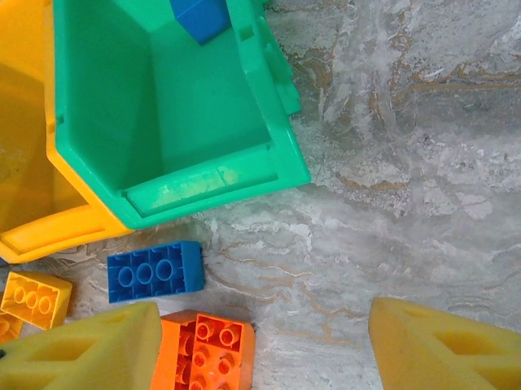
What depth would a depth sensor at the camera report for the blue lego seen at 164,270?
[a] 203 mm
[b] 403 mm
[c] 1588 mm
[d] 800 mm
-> a
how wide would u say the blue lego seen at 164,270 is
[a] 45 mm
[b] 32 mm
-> b
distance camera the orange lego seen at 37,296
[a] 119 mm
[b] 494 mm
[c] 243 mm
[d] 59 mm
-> c
